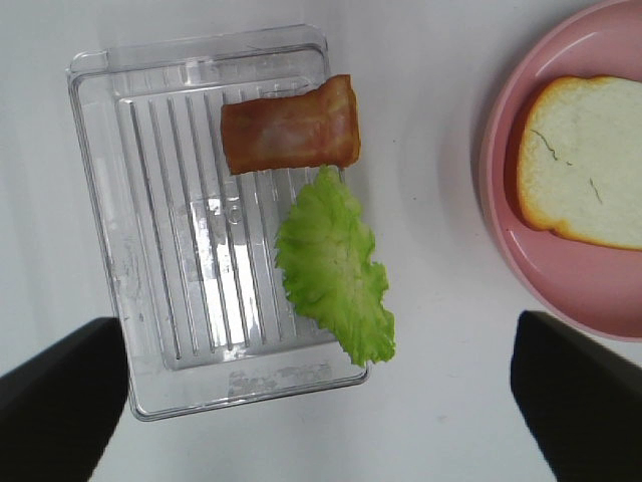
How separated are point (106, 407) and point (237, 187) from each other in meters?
0.210

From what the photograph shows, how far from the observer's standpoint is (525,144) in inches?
11.76

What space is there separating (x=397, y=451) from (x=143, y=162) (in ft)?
0.822

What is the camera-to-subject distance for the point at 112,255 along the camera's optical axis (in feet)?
1.010

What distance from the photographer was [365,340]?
0.263 m

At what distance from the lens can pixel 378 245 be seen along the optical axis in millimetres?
322

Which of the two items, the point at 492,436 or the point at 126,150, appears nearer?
the point at 126,150

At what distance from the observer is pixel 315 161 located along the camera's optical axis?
29.5cm

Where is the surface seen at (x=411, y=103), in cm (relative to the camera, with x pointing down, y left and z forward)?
(-7.3, -5.9, 31.5)

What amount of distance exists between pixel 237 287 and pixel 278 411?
0.283 feet

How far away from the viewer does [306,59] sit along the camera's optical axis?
1.007ft

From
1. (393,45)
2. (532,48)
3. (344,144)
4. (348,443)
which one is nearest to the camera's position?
(344,144)

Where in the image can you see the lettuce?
(331, 265)

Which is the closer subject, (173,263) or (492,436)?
(173,263)

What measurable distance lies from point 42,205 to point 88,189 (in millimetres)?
29

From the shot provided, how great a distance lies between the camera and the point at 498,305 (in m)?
0.331

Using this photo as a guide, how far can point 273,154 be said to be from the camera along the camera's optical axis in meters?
0.303

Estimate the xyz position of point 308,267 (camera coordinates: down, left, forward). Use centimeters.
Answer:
(3.0, 0.7, 30.9)
